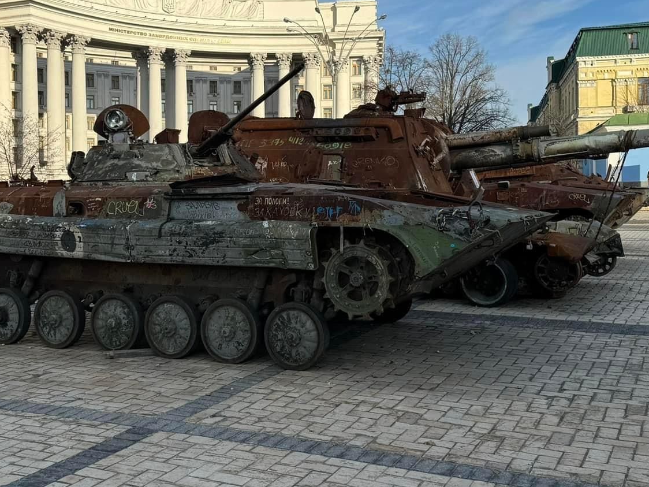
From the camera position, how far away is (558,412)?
6.41 m

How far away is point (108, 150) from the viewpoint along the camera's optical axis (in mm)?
9544

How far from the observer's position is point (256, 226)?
7.47 metres

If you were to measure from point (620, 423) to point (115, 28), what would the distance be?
68.6 metres

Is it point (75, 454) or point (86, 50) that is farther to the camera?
point (86, 50)

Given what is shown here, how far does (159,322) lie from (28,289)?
5.67 feet

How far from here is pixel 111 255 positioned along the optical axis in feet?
26.6

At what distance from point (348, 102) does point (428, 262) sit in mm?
72748

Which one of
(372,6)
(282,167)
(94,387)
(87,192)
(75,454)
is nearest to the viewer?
(75,454)

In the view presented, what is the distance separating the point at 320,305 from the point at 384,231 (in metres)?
0.93

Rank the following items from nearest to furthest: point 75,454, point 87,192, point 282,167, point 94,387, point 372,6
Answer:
1. point 75,454
2. point 94,387
3. point 87,192
4. point 282,167
5. point 372,6

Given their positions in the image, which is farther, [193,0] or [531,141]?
[193,0]

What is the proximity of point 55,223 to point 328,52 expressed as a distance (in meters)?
72.7

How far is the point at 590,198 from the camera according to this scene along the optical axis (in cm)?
1320

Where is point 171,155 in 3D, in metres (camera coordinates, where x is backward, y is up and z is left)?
(-9.40, 0.98, 1.69)

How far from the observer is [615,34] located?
201 feet

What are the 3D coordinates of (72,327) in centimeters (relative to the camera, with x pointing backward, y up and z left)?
(-875, -85, 257)

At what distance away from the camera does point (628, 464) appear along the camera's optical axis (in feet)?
17.3

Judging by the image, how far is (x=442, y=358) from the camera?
8.39m

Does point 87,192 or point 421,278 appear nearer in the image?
point 421,278

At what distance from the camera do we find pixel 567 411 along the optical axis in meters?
6.46

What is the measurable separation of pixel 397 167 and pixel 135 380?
428cm

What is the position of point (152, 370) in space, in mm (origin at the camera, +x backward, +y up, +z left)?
(-7835, -1148, 1562)
